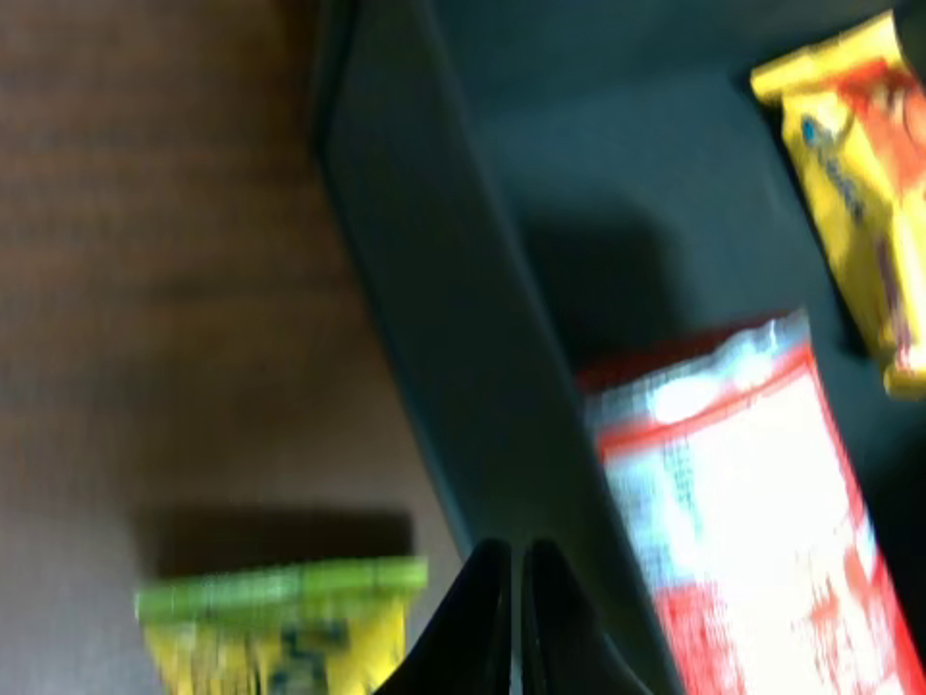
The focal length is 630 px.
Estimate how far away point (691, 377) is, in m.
0.109
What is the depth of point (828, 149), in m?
0.187
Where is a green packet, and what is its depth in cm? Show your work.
Pixel: (274, 630)
Edges: (143, 626), (404, 626)
Apparent size = 404 - 143 = 261 px
Actual size ≈ 5.0 cm
Distance from the camera = focal length × actual size / apparent size = 630 × 5.0 / 261 = 12.1 cm
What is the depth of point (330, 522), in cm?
14.5
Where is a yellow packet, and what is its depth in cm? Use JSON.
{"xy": [905, 251], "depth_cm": 18.0}
